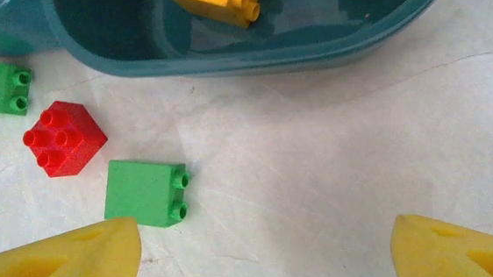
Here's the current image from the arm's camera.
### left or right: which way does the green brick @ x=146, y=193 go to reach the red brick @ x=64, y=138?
left

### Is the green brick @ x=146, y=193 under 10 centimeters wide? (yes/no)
yes

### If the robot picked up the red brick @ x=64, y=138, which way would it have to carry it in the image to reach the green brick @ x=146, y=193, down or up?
down

